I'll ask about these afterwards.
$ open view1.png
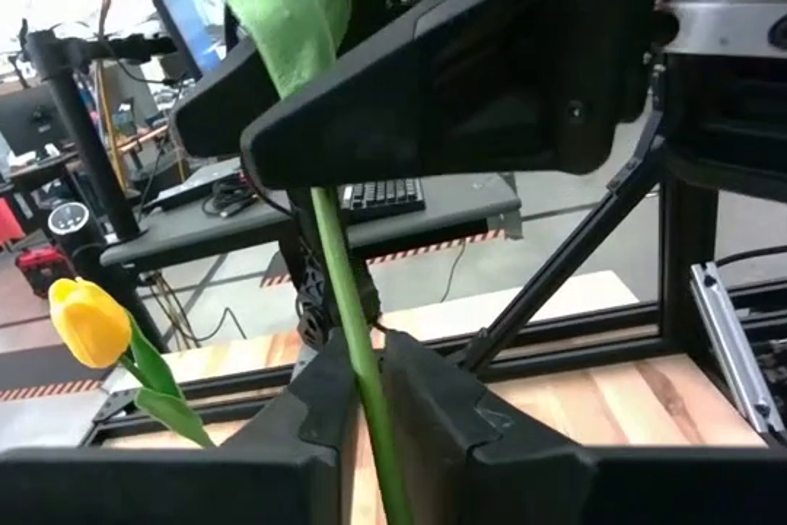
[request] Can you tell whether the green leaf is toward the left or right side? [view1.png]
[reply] Left.
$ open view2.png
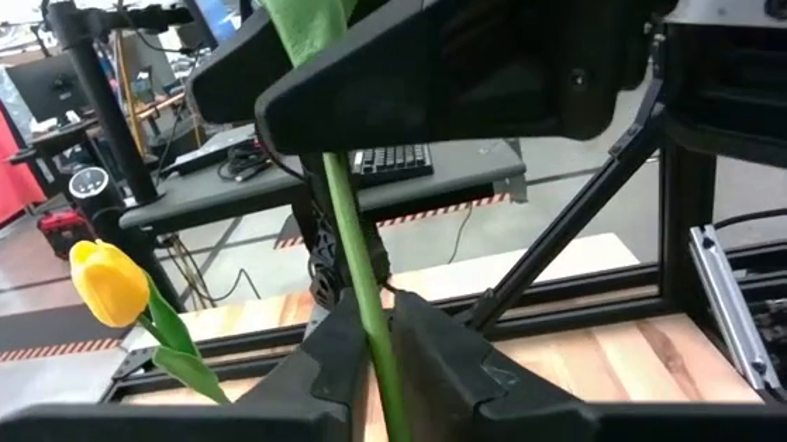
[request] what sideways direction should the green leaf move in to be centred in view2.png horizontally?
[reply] Right.
